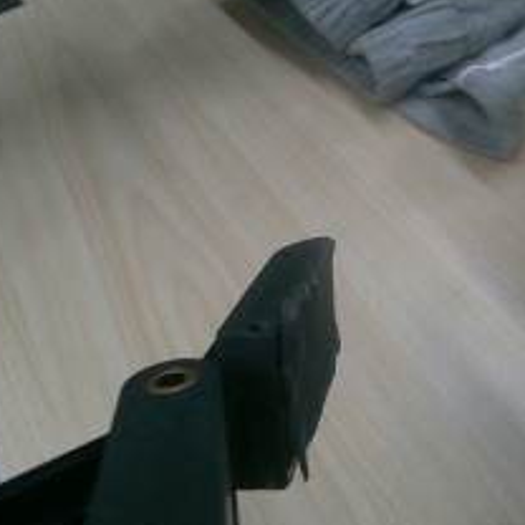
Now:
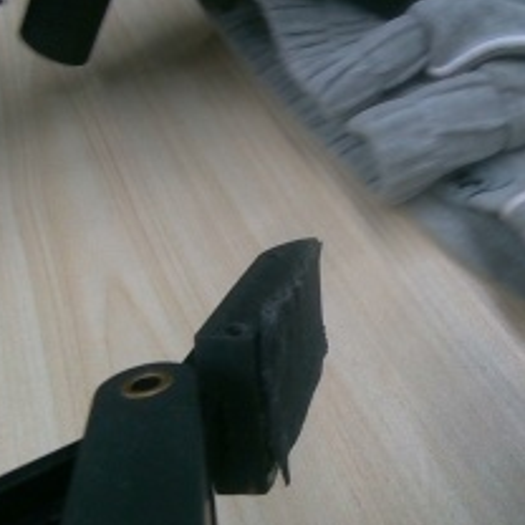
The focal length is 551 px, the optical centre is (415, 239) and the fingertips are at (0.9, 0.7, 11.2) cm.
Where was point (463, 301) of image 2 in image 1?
[439, 168]
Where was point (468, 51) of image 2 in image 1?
out of view
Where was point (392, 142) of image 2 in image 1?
[381, 54]
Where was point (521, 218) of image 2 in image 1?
[469, 81]
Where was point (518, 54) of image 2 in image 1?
out of view
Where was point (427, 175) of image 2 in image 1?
[410, 78]
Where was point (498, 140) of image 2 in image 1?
[460, 48]
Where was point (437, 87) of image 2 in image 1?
[413, 12]
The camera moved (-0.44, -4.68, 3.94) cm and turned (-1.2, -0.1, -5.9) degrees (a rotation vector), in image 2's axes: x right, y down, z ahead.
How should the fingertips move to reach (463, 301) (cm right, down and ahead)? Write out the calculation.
Match in image 1: (439, 168)
Lens distortion: small
With the camera's turn undone = (439, 168) rotated by (1.2, 0.1, 5.9) degrees = (448, 159)
Parallax in y = 159 - 301 = -142 px
Pixels from centre = 159 - 239 = -80 px
Depth = (focal length * move down - pixels from centre * move ahead) / parallax = (551 * (-4.68) - (-80) * 3.94) / (-142) = (-2578.68 - (-315.2)) / (-142) = -2263.48 / (-142) = 15.9 cm
Right of the camera = (x - centre x) * depth / focal length = (463 - 415) * 15.9 / 551 = 1.4 cm
Down from the camera = (y - centre y) * depth / focal length = (301 - 239) * 15.9 / 551 = 1.8 cm
From the fingertips = (right, down, depth) - fingertips = (1.4, 1.8, 15.9) - (0.9, 0.7, 11.2) = (0.5, 1.1, 4.7) cm
Between the fingers? no
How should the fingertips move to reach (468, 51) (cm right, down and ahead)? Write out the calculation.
Match in image 1: out of view, so can't triangulate
Estimated depth: about 16.2 cm
Right of the camera = (x - centre x) * depth / focal length = (468 - 415) * 16.2 / 551 = 1.6 cm
Down from the camera = (y - centre y) * depth / focal length = (51 - 239) * 16.2 / 551 = -5.5 cm
From the fingertips = (right, down, depth) - fingertips = (1.6, -5.5, 16.2) - (0.9, 0.7, 11.2) = (0.7, -6.2, 5.0) cm
Between the fingers? no
